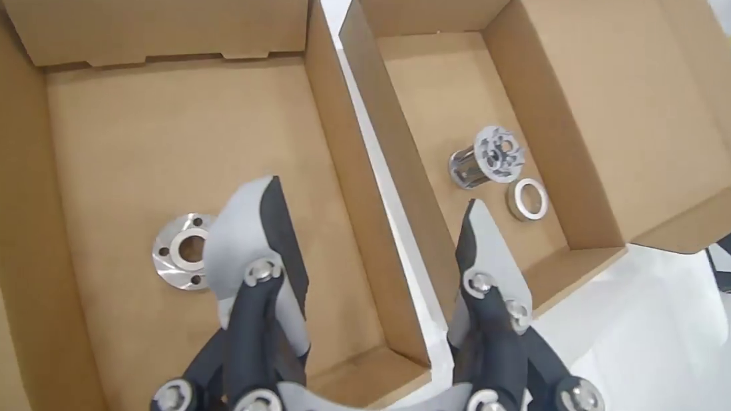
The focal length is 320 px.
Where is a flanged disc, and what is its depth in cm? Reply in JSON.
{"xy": [182, 256], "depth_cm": 23.4}
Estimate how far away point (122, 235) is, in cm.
22.0
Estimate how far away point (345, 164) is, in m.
0.27
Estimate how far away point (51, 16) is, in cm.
20.1
